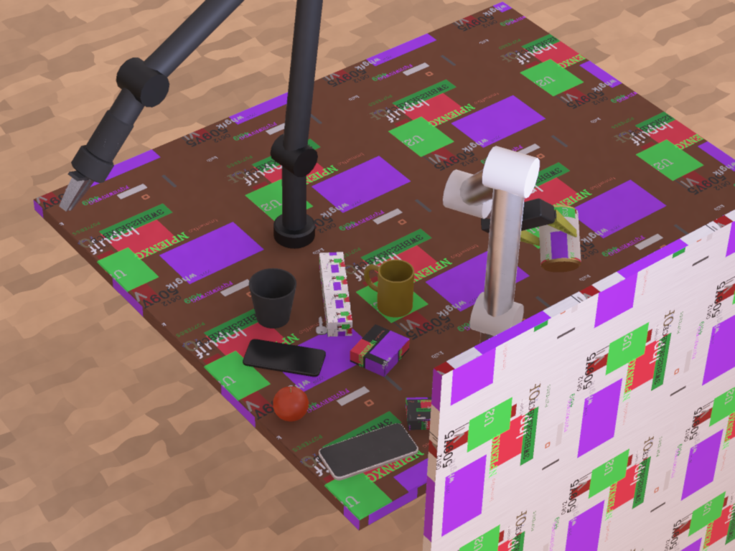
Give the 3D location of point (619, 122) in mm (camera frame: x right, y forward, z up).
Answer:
(529, 4152, 322)

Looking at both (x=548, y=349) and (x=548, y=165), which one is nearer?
(x=548, y=349)

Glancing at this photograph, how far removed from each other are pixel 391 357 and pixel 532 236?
0.362m

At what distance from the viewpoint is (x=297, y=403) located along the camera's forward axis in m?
3.422

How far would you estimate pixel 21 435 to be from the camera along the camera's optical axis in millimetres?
4541

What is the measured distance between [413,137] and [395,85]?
19.0 cm

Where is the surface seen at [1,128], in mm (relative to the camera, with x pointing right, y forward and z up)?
(-1009, 5431, 404)

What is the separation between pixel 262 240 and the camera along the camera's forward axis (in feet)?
12.570

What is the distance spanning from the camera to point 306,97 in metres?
3.615

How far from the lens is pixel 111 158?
3.312m

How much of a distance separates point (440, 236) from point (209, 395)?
1017 millimetres

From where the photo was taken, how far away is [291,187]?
373.4cm

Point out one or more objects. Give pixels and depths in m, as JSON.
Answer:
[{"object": "phone", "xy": [367, 451], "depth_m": 3.394}, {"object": "box", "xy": [418, 412], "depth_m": 3.447}]

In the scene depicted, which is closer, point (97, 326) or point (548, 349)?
point (548, 349)

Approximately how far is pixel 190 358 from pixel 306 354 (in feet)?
0.694

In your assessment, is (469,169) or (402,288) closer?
(402,288)

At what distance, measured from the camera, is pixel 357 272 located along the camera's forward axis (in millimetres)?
3766

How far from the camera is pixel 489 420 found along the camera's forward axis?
2.996m
